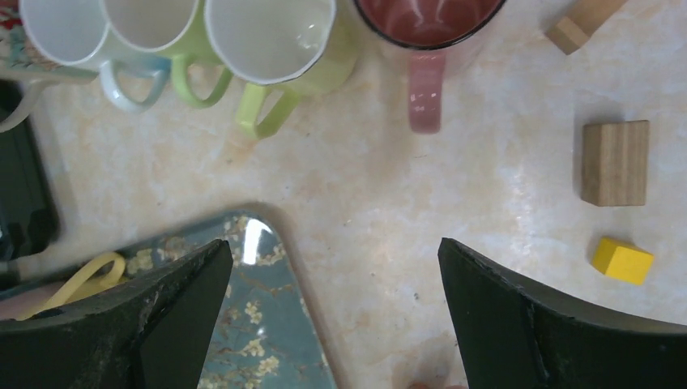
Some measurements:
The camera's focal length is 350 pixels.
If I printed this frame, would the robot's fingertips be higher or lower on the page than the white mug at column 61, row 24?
In the frame, the robot's fingertips appear lower than the white mug at column 61, row 24.
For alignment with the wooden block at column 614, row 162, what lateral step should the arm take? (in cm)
To line the gripper up with the wooden block at column 614, row 162, it needs to move 19.5 cm right.
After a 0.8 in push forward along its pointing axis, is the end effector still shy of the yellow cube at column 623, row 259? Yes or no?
yes
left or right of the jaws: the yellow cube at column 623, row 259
To grasp the yellow cube at column 623, row 259, the jaws have to slide right.
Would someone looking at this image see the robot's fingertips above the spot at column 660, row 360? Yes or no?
Yes.
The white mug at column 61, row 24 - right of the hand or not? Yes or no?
no
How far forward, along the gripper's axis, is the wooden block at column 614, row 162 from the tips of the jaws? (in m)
The axial distance from the jaws to the wooden block at column 614, row 162 is 0.095 m.
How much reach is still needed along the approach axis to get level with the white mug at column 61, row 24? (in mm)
To be level with the white mug at column 61, row 24, the gripper must still advance 214 mm.
